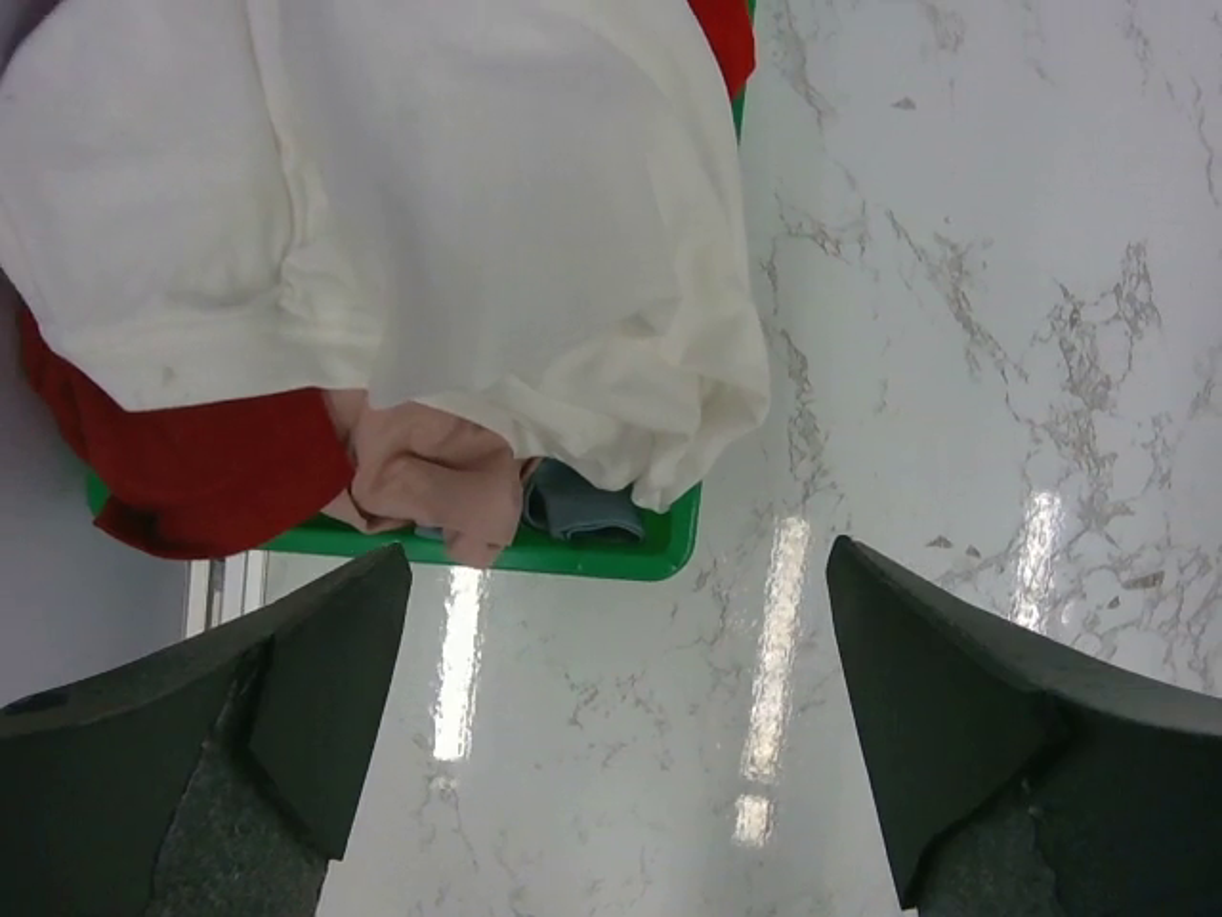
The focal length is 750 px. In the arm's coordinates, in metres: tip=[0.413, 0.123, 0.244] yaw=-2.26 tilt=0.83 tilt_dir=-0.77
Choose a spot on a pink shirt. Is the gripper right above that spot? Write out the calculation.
Pink shirt: at (428, 488)
Going straight down, the gripper lands at: (580, 482)
Error right in the picture ≈ -0.062 m
Error up in the picture ≈ 0.001 m
Picture right, in the arm's axes = (cos(yaw), sin(yaw)) = (cos(-2.26), sin(-2.26)) = (-0.636, -0.772)
Picture up, in the arm's axes = (-sin(yaw), cos(yaw)) = (0.772, -0.636)
Move = error right × picture right + error up × picture up = -0.062 × (-0.636, -0.772) + 0.001 × (0.772, -0.636) = (0.040, 0.047) m
Target = tip + move = (0.413, 0.123) + (0.040, 0.047) = (0.453, 0.170) m
Distance to move = √(0.040² + 0.047²) = 0.062 m
Lined up (within 0.02 m)? 0.062 ≥ 0.02, so no
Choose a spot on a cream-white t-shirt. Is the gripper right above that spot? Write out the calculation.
Cream-white t-shirt: at (461, 230)
Going straight down, the gripper lands at: (580, 482)
Error right in the picture ≈ -0.038 m
Error up in the picture ≈ 0.081 m
Picture right, in the arm's axes = (cos(yaw), sin(yaw)) = (cos(-2.26), sin(-2.26)) = (-0.636, -0.772)
Picture up, in the arm's axes = (-sin(yaw), cos(yaw)) = (0.772, -0.636)
Move = error right × picture right + error up × picture up = -0.038 × (-0.636, -0.772) + 0.081 × (0.772, -0.636) = (0.087, -0.022) m
Target = tip + move = (0.413, 0.123) + (0.087, -0.022) = (0.500, 0.101) m
Distance to move = √(0.087² + (-0.022)²) = 0.090 m
Lined up (within 0.02 m)? 0.090 ≥ 0.02, so no
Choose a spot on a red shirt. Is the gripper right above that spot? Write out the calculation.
Red shirt: at (189, 469)
Going straight down, the gripper lands at: (580, 482)
Error right in the picture ≈ -0.143 m
Error up in the picture ≈ 0.010 m
Picture right, in the arm's axes = (cos(yaw), sin(yaw)) = (cos(-2.26), sin(-2.26)) = (-0.636, -0.772)
Picture up, in the arm's axes = (-sin(yaw), cos(yaw)) = (0.772, -0.636)
Move = error right × picture right + error up × picture up = -0.143 × (-0.636, -0.772) + 0.010 × (0.772, -0.636) = (0.099, 0.104) m
Target = tip + move = (0.413, 0.123) + (0.099, 0.104) = (0.512, 0.227) m
Distance to move = √(0.099² + 0.104²) = 0.144 m
Lined up (within 0.02 m)? 0.144 ≥ 0.02, so no
